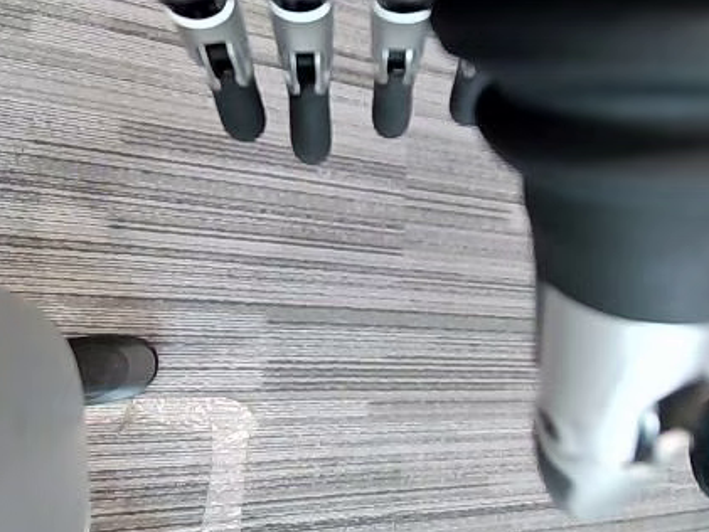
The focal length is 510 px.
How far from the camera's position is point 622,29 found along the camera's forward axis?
0.038 metres

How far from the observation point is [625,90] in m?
0.041

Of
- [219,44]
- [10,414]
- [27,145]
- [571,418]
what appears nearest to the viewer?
[571,418]

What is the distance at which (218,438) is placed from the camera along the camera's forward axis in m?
0.567

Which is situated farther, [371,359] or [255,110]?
[371,359]

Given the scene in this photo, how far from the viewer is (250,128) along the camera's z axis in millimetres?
157

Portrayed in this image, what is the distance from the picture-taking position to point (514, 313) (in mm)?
712

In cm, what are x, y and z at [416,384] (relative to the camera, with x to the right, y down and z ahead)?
(8.0, 14.8, 65.2)

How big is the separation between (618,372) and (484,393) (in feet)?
2.161

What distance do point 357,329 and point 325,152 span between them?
0.476m

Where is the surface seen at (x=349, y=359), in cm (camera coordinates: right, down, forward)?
(-0.5, 11.1, 62.4)

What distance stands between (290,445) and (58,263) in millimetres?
314

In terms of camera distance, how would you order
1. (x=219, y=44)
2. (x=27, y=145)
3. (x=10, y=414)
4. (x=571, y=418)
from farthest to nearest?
(x=27, y=145) > (x=10, y=414) > (x=219, y=44) > (x=571, y=418)

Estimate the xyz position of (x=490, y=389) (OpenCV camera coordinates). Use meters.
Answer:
(0.183, 0.164, 0.691)

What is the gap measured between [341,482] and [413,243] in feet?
0.984

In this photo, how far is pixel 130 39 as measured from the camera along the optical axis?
0.554 meters

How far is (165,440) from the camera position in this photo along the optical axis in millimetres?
549

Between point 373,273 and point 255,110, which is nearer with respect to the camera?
point 255,110

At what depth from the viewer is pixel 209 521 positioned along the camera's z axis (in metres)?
0.560

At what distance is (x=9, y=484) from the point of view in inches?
7.05

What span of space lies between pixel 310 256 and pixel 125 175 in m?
0.221

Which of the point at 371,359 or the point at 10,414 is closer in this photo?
the point at 10,414

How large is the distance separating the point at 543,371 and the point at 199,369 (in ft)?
1.760
